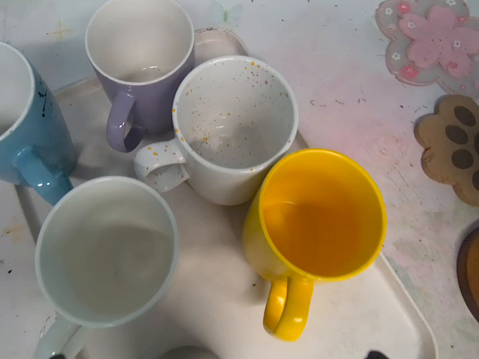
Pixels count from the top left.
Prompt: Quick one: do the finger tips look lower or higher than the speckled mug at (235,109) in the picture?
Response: lower

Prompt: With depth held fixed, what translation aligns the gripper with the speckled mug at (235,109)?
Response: right 2 centimeters, up 2 centimeters

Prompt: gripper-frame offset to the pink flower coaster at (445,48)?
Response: right 28 centimeters, up 7 centimeters, forward 33 centimeters

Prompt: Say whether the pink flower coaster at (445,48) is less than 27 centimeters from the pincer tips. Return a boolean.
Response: false

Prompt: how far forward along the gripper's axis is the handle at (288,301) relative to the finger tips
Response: 8 centimeters

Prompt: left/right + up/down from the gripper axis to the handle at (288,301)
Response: right 5 centimeters, down 6 centimeters

